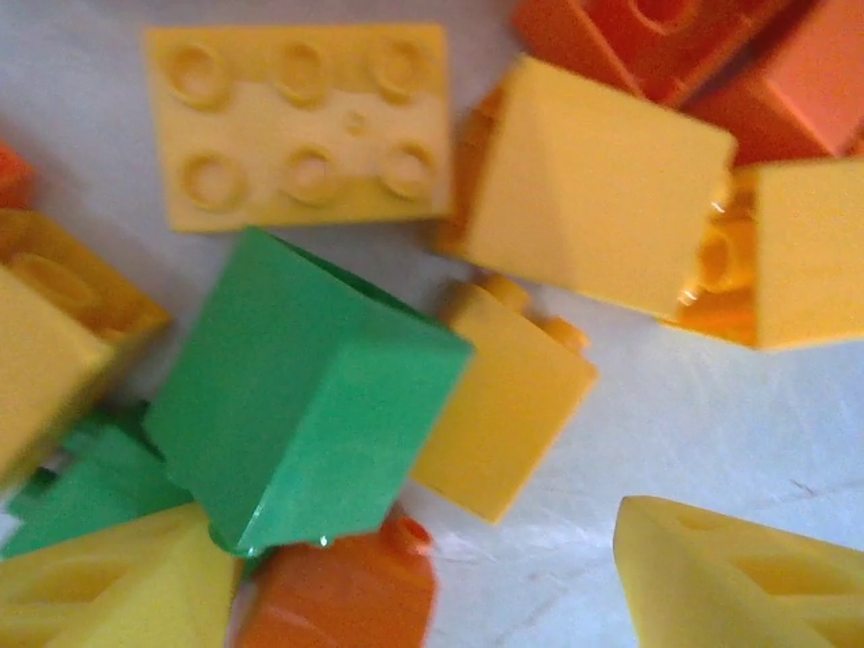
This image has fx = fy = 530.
### Which of the green brick located at [304, 392] or the orange brick located at [344, 594] survives longer if the picture is cropped upward from its bottom?
[A] the orange brick
[B] the green brick
B

### If the green brick located at [304, 392] and the yellow brick located at [506, 398] were both pushed leftward across the camera's view, which of the green brick located at [304, 392] or the yellow brick located at [506, 398] would be in the lead?
[A] the yellow brick
[B] the green brick
B

### To drag the yellow brick located at [506, 398] away from the orange brick located at [344, 594], should I pull it rightward in the picture?
[A] no
[B] yes
B

